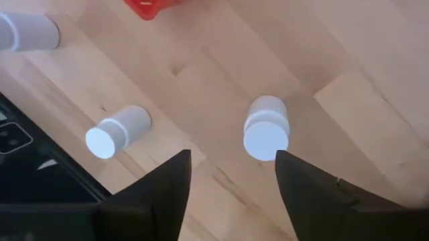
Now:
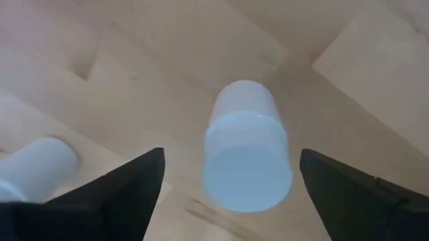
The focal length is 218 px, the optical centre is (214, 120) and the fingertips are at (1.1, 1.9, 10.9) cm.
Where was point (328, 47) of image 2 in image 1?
[324, 87]
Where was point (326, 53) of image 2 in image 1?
[323, 91]
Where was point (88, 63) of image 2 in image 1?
[181, 67]
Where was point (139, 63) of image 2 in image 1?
[210, 74]
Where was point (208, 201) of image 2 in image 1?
[228, 171]
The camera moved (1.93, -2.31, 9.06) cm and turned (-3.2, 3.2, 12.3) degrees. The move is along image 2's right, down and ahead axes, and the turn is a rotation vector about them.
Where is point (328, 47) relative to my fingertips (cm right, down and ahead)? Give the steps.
Match in image 1: (324, 87)
Lens distortion: small
Corrected for the turn = (324, 87) rotated by (3.2, -3.2, -12.3) degrees = (300, 54)
Parallax in x = 300 - 328 = -28 px
Pixels from centre = 300 - 214 = 86 px
Depth = (focal length × move right - pixels from centre × move ahead) / parallax = (218 × 1.93 - 86 × 9.06) / (-28) = (420.74 - 779.16) / (-28) = -358.42 / (-28) = 12.8 cm
Right of the camera = (x - centre x) × depth / focal length = (328 - 214) × 12.8 / 218 = 6.7 cm
Down from the camera = (y - centre y) × depth / focal length = (47 - 120) × 12.8 / 218 = -4.3 cm
From the fingertips = (right, down, depth) - fingertips = (6.7, -4.3, 12.8) - (1.1, 1.9, 10.9) = (5.6, -6.2, 1.9) cm
Would closing now pinch that exact spot? no
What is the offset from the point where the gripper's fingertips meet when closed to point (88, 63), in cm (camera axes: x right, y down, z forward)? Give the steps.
Match in image 1: (181, 67)
Lens distortion: small
Corrected for the turn = (181, 67) rotated by (3.2, -3.2, -12.3) degrees = (156, 63)
Parallax in x = 156 - 88 = 68 px
Pixels from centre = 156 - 214 = -58 px
Depth = (focal length × move right - pixels from centre × move ahead) / parallax = (218 × 1.93 - (-58) × 9.06) / 68 = (420.74 - (-525.48)) / 68 = 946.22 / 68 = 13.9 cm
Right of the camera = (x - centre x) × depth / focal length = (88 - 214) × 13.9 / 218 = -8.0 cm
Down from the camera = (y - centre y) × depth / focal length = (63 - 120) × 13.9 / 218 = -3.6 cm
From the fingertips = (right, down, depth) - fingertips = (-8.0, -3.6, 13.9) - (1.1, 1.9, 10.9) = (-9.1, -5.5, 3.0) cm
Would closing now pinch that exact spot? no
